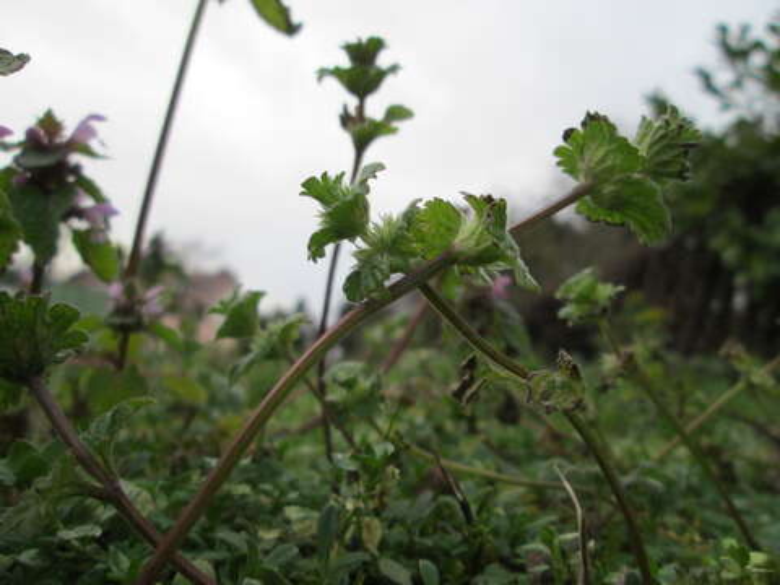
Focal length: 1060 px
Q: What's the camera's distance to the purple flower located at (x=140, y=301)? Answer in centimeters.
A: around 27.9 cm
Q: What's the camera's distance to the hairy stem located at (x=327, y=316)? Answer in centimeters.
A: around 24.7 cm
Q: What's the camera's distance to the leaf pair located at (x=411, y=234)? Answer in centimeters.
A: around 18.3 cm
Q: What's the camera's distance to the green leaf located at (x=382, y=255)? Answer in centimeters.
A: around 18.2 cm
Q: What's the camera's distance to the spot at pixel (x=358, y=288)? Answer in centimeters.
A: around 17.8 cm
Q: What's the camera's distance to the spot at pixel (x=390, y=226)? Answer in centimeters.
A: around 18.4 cm
